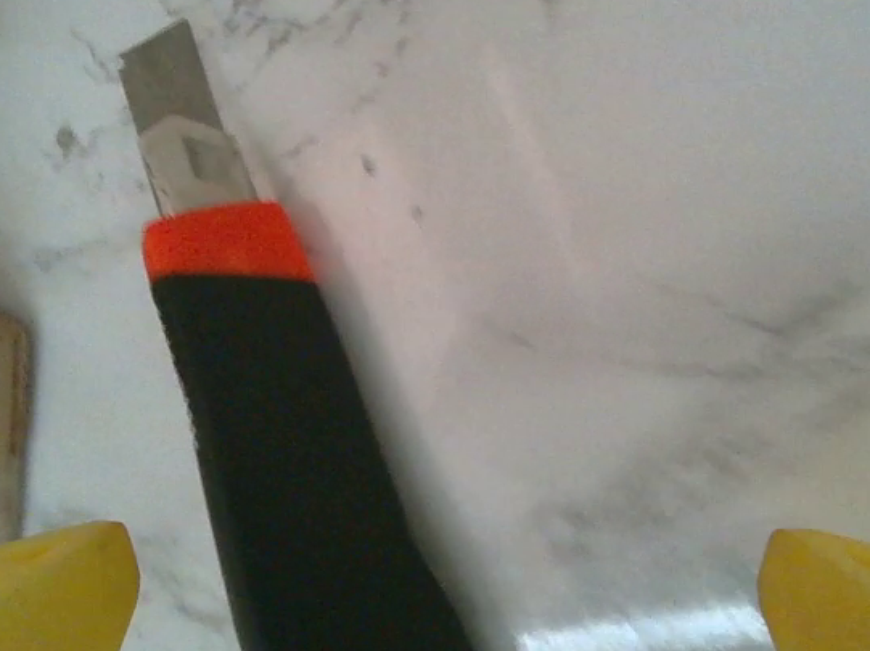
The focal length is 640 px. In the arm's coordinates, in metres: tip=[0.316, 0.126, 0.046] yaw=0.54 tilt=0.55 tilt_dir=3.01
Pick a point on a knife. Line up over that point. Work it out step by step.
Knife: at (277, 457)
Where the gripper would land: (526, 483)
Offset right in the picture ≈ -0.046 m
Offset up in the picture ≈ 0.004 m
Picture right, in the arm's axes = (cos(yaw), sin(yaw)) = (cos(0.54), sin(0.54)) = (0.858, 0.514)
Picture up, in the arm's axes = (-sin(yaw), cos(yaw)) = (-0.514, 0.858)
Move = offset right * picture right + offset up * picture up = -0.046 * (0.858, 0.514) + 0.004 * (-0.514, 0.858) = (-0.042, -0.020) m
New position = tip + move = (0.316, 0.126) + (-0.042, -0.020) = (0.274, 0.106) m
Distance to move = sqrt((-0.042)^2 + (-0.020)^2) = 0.047 m
Lined up before moving (within 0.02 m)? 0.047 >= 0.02, so no
